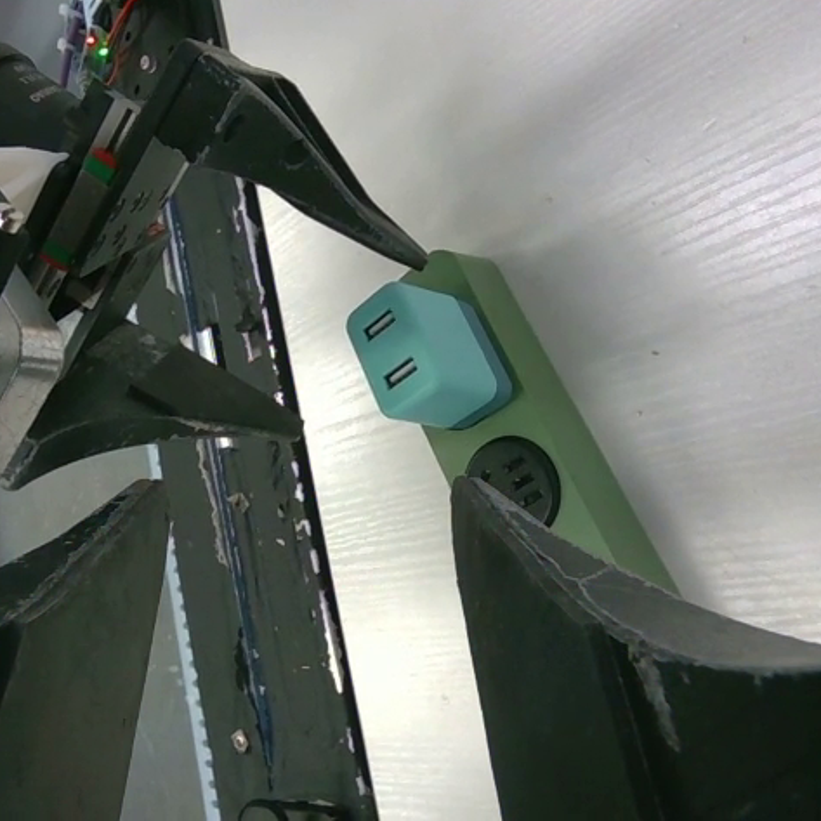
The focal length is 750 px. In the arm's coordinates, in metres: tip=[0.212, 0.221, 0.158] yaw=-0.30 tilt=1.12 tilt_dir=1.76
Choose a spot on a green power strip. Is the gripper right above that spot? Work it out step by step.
Green power strip: pixel (540, 417)
Where the gripper would land: (597, 468)
Offset right in the image ≈ -0.014 m
Offset up in the image ≈ 0.017 m
Image right, in the arm's axes = (cos(yaw), sin(yaw)) = (cos(-0.30), sin(-0.30)) = (0.955, -0.296)
Image up, in the arm's axes = (-sin(yaw), cos(yaw)) = (0.296, 0.955)
Move = offset right · image right + offset up · image up = -0.014 · (0.955, -0.296) + 0.017 · (0.296, 0.955) = (-0.008, 0.020) m
Goal = tip + move = (0.212, 0.221) + (-0.008, 0.020) = (0.204, 0.241) m
Distance to move = √((-0.008)² + 0.020²) = 0.022 m
Lined up (within 0.02 m)? 0.022 ≥ 0.02, so no
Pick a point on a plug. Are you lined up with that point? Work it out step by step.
Plug: pixel (438, 377)
Where the gripper would land: (597, 468)
Offset right in the image ≈ -0.021 m
Offset up in the image ≈ 0.028 m
Image right, in the arm's axes = (cos(yaw), sin(yaw)) = (cos(-0.30), sin(-0.30)) = (0.955, -0.296)
Image up, in the arm's axes = (-sin(yaw), cos(yaw)) = (0.296, 0.955)
Move = offset right · image right + offset up · image up = -0.021 · (0.955, -0.296) + 0.028 · (0.296, 0.955) = (-0.012, 0.033) m
Goal = tip + move = (0.212, 0.221) + (-0.012, 0.033) = (0.200, 0.254) m
Distance to move = √((-0.012)² + 0.033²) = 0.035 m
Lined up (within 0.02 m)? 0.035 ≥ 0.02, so no
